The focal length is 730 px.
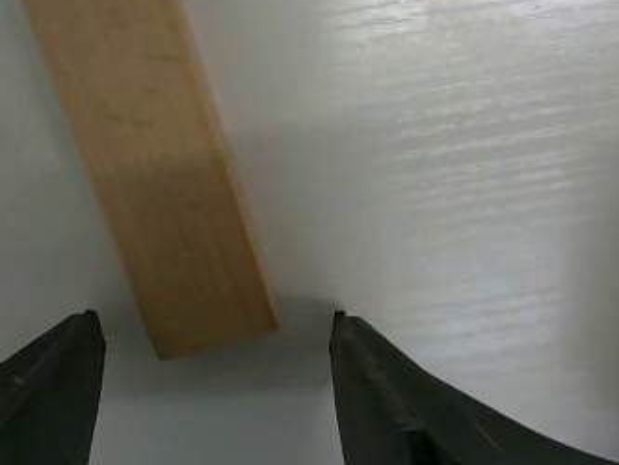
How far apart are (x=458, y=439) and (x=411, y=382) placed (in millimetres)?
22

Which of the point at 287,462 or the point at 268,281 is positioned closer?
the point at 268,281

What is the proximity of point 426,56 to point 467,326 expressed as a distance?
0.056 meters

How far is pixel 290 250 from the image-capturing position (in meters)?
0.148

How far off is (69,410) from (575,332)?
0.341 ft

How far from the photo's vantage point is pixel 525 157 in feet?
0.478

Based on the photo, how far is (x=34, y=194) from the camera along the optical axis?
5.53 inches

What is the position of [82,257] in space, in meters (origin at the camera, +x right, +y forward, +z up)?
(-0.046, 0.145, -0.005)

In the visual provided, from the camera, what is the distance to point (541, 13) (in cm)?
13.8

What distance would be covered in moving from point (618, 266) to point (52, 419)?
0.114m

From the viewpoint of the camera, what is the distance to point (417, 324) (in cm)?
15.5

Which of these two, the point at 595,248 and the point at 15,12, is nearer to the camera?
the point at 15,12

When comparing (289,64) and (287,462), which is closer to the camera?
(289,64)

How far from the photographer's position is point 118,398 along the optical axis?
6.10 inches

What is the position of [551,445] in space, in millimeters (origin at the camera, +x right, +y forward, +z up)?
(27, 84, -24)

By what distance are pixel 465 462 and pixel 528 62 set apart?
0.090m

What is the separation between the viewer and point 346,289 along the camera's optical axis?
15.1cm

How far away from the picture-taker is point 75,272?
146 mm

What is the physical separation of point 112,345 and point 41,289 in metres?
0.019

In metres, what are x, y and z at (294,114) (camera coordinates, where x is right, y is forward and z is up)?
(-0.003, 0.140, 0.022)

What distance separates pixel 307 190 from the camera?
0.144 m
